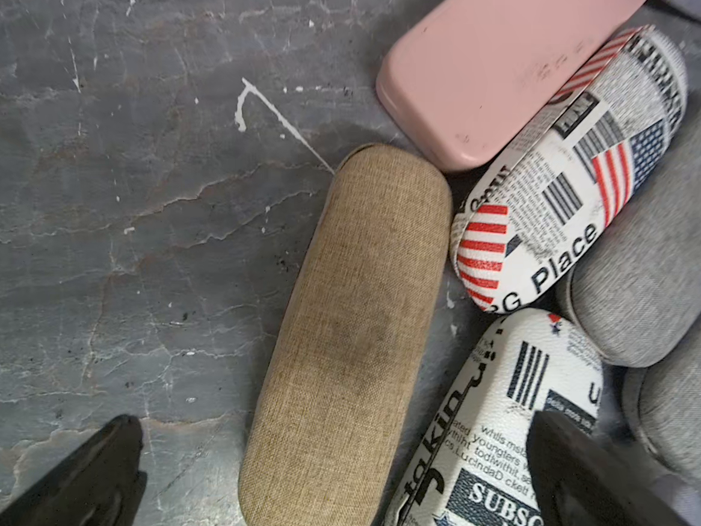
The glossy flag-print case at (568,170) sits 6.1in from the gripper's fingertips.
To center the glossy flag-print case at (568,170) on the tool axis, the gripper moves 4.2in to the right and 0.9in up.
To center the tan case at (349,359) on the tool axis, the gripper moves 0.2in to the right and 1.3in down.
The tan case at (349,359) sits 2.7in from the gripper's fingertips.
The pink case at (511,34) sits 7.6in from the gripper's fingertips.
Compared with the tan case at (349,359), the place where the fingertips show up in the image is lower.
